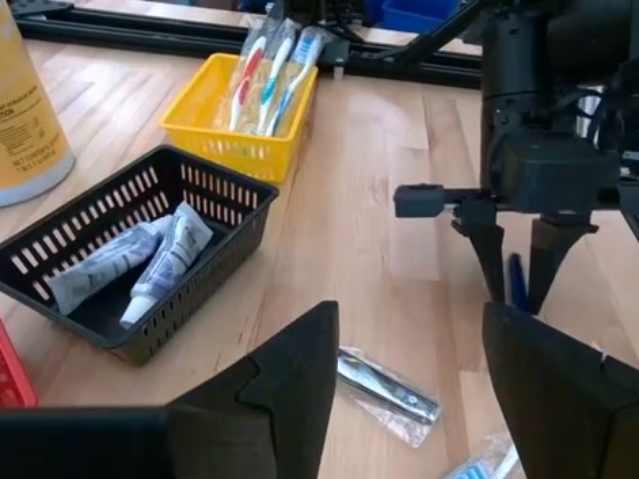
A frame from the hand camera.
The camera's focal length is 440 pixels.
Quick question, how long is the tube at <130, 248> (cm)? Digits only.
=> 9.3
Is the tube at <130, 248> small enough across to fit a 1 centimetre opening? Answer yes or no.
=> No.
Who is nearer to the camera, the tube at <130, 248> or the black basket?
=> tube
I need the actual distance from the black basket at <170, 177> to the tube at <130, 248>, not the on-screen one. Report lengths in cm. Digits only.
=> 7.5
